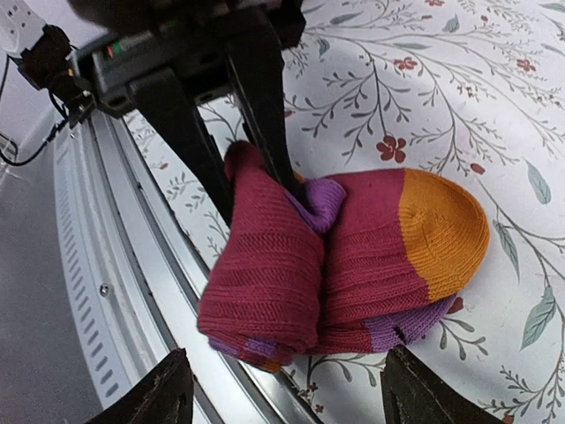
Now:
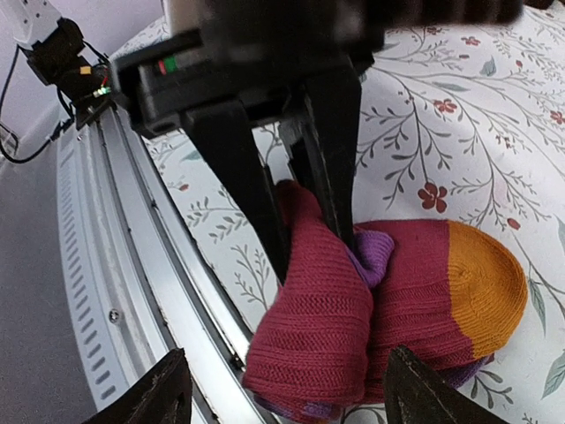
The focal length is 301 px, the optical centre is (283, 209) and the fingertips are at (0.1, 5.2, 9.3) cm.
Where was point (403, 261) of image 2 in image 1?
[354, 207]
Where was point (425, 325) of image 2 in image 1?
[378, 267]
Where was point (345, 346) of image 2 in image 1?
[282, 282]
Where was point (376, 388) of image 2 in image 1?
[335, 337]
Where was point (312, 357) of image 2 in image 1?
[249, 292]
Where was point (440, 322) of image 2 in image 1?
[394, 265]
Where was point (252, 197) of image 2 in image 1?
[190, 148]
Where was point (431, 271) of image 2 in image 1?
[382, 215]
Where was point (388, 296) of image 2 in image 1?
[340, 241]
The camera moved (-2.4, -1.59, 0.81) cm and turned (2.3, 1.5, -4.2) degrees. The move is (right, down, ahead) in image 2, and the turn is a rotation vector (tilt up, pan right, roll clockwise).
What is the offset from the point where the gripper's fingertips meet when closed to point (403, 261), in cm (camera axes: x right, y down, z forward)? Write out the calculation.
Same point in image 1: (354, 207)
Lens distortion: too large to triangulate
Estimated depth ≈ 12.2 cm
Right of the camera ≈ 5.1 cm
Down from the camera ≈ 2.2 cm
From the fingertips = (right, down, depth) - fingertips = (5.1, 2.2, 12.2) - (0.1, 5.2, 9.3) = (5.0, -3.0, 2.9) cm
Between the fingers? no
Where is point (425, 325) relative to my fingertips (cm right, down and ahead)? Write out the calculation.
Same point in image 1: (378, 267)
Lens distortion: too large to triangulate
Estimated depth ≈ 10.3 cm
Right of the camera ≈ 5.6 cm
Down from the camera ≈ 4.5 cm
From the fingertips = (right, down, depth) - fingertips = (5.6, 4.5, 10.3) - (0.1, 5.2, 9.3) = (5.5, -0.7, 1.0) cm
Between the fingers? no
